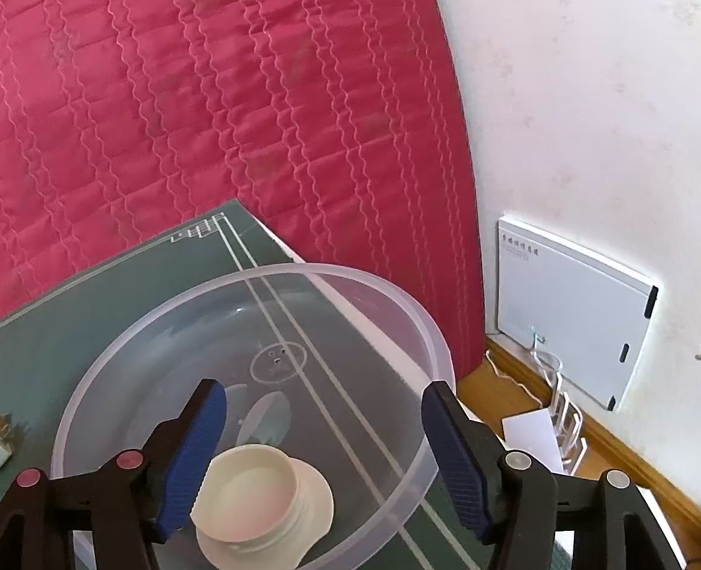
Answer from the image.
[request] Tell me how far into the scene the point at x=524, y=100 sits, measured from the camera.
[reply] about 58.1 centimeters
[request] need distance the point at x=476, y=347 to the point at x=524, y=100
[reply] about 68.0 centimeters
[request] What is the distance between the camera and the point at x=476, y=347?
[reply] about 101.8 centimeters
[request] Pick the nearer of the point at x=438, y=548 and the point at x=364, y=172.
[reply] the point at x=438, y=548
